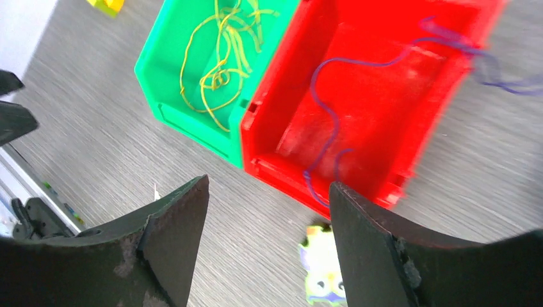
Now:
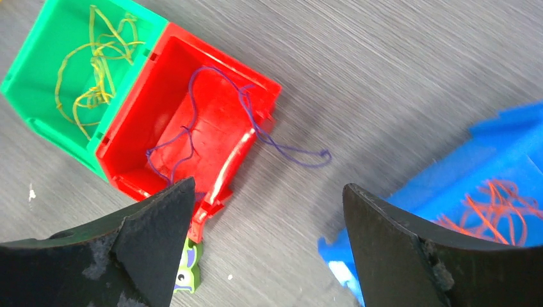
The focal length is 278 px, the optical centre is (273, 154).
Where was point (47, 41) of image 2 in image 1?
[177, 13]
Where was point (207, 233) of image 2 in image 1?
hidden
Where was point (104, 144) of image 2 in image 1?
[250, 112]
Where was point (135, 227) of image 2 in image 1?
on the gripper
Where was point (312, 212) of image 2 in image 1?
[525, 190]
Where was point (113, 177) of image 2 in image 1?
[251, 159]
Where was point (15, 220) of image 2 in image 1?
hidden
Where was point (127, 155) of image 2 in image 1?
[268, 130]
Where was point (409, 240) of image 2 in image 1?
on the gripper
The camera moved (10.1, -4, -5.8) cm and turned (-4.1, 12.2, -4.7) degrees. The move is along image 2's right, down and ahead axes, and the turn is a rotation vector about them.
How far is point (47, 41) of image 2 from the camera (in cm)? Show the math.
Match in image 1: (177, 13)
Lens distortion: small
Corrected for the turn = (177, 13) rotated by (4.1, -12.2, 4.7) degrees = (113, -41)
Shift in y = -41 − 41 = -82 px
Pixels from centre = -41 − 154 = -195 px
Depth = (focal length × move down − pixels from centre × move ahead) ÷ shift = (278 × (-4) − (-195) × (-5.8)) ÷ (-82) = (-1112 − 1131) ÷ (-82) = -2243 ÷ (-82) = 27.4 cm
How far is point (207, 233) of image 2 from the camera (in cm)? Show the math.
Match in image 1: hidden, so can't triangulate
Depth by eye ≈ 32.4 cm
